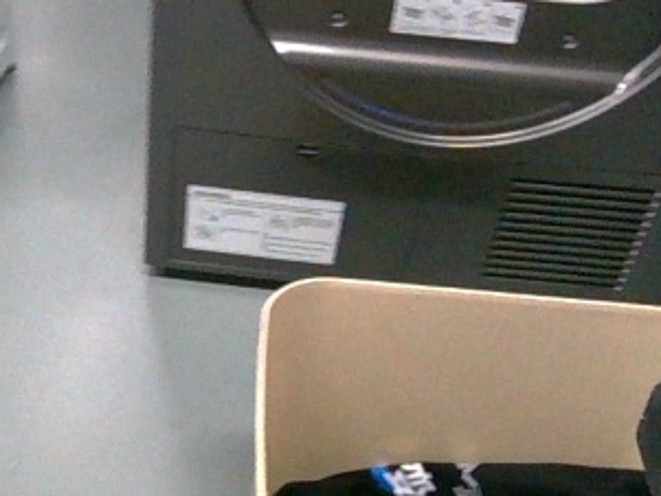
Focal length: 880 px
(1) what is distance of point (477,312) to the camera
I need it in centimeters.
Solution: 67.9
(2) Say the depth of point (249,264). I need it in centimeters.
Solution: 103.4
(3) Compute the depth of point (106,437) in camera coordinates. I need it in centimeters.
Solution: 80.9
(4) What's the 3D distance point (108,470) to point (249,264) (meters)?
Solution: 0.335
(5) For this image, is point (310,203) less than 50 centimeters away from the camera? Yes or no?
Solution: No
